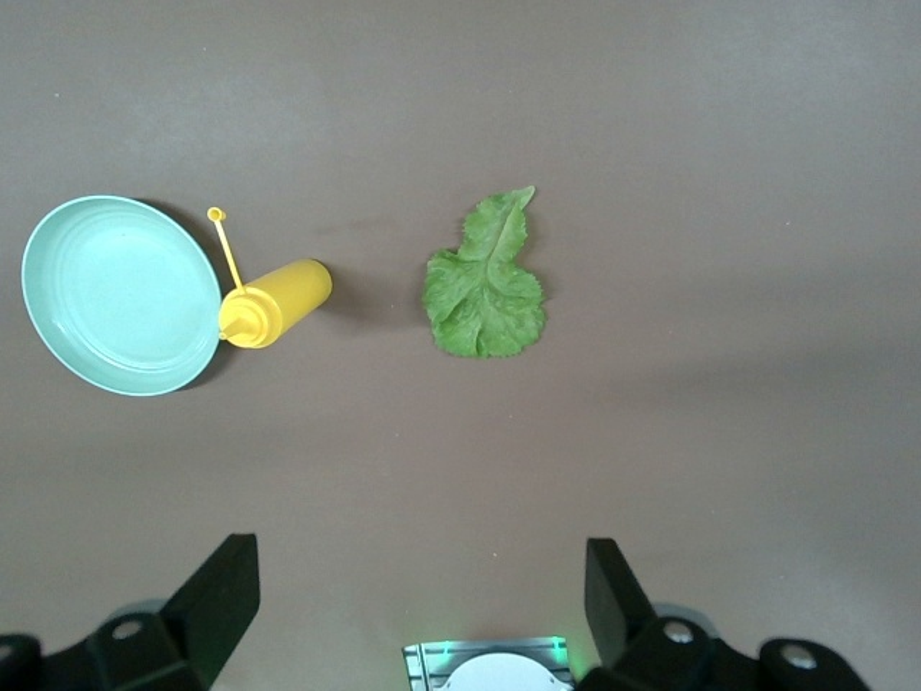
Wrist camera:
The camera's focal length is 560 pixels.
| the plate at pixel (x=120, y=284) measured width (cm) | 20.1 |
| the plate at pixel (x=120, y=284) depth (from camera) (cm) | 55.1 |
